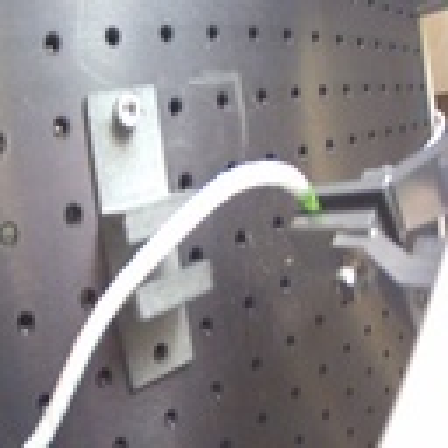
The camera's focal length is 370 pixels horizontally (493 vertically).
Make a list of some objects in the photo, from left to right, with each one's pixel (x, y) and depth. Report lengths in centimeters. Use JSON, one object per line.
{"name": "silver screw", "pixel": [127, 106], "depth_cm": 13.4}
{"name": "metal bracket", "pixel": [127, 148], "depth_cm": 13.7}
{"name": "black perforated metal board", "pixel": [334, 89], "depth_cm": 21.6}

